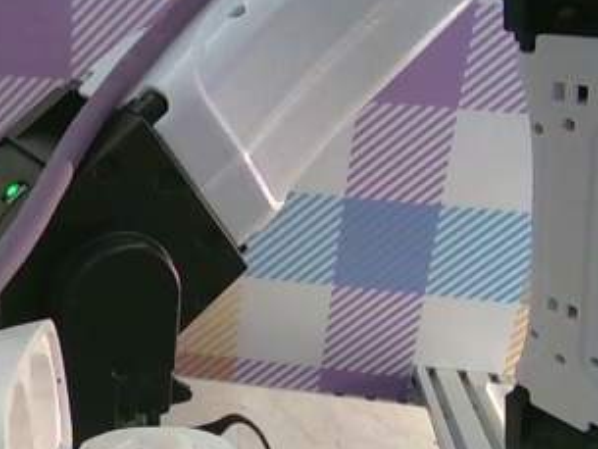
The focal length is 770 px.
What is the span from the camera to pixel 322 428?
2.097ft

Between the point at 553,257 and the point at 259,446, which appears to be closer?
the point at 553,257

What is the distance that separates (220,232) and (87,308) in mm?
46

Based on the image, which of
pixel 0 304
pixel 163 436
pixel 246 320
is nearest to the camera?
pixel 163 436

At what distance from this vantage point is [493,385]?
76.4cm

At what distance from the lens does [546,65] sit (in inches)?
13.79

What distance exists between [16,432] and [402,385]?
74.6 centimetres

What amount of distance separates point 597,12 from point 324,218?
1.439 feet

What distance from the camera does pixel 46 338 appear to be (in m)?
0.087

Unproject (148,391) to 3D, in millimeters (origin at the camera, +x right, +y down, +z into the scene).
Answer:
(-40, 44, 200)

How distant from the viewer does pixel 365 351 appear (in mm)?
781

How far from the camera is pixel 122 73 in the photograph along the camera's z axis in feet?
0.677

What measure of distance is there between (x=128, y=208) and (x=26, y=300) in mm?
35

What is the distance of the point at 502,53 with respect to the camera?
2.353 ft

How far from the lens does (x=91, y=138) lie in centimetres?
19.4

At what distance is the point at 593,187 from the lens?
36.3cm

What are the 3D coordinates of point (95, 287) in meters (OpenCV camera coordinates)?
(-0.050, 0.015, 0.183)

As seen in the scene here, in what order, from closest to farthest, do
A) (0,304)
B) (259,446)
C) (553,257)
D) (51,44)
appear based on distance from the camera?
(0,304) < (553,257) < (259,446) < (51,44)

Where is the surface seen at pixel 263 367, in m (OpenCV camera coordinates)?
(-0.036, 0.146, 0.783)

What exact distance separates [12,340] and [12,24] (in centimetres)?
68.9

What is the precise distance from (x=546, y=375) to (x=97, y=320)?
308 mm

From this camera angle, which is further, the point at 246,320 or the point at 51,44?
the point at 246,320

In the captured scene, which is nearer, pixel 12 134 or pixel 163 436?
pixel 163 436
